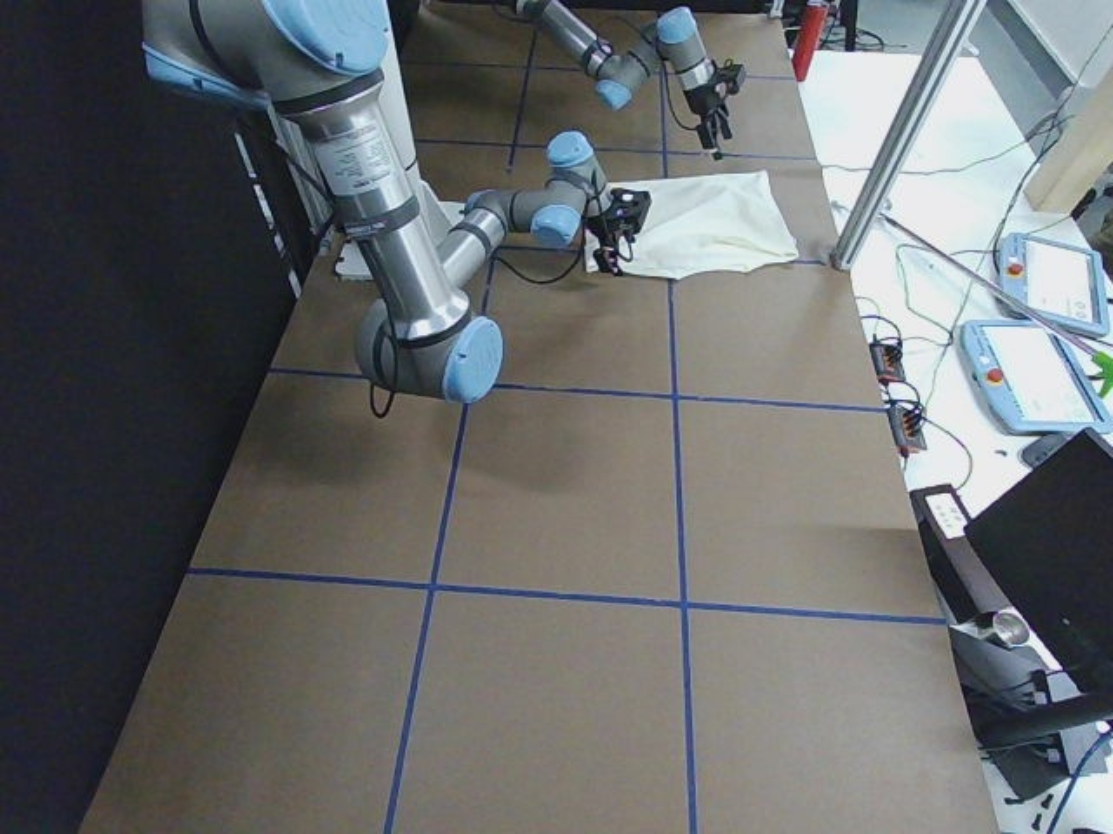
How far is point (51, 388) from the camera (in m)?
0.782
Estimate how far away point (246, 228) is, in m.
1.224
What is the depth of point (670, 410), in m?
1.218
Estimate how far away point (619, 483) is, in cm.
112.8
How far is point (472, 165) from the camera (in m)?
1.655
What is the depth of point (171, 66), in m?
0.633
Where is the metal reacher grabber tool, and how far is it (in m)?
(1101, 372), 1.329 m
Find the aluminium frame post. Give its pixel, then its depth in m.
(896, 150), 1.189 m
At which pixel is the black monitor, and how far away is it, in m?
(1051, 536), 0.860 m
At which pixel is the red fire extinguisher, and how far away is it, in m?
(813, 30), 1.974 m
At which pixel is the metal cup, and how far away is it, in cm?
(1013, 628), 106.3 cm
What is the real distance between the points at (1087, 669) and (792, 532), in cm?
41.5
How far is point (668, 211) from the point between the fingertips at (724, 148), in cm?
20.2
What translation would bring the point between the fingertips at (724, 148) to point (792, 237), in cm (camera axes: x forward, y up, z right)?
-5.9, -22.8, 14.1
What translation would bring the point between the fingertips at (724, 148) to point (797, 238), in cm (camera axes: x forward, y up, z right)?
-4.8, -22.9, 15.7
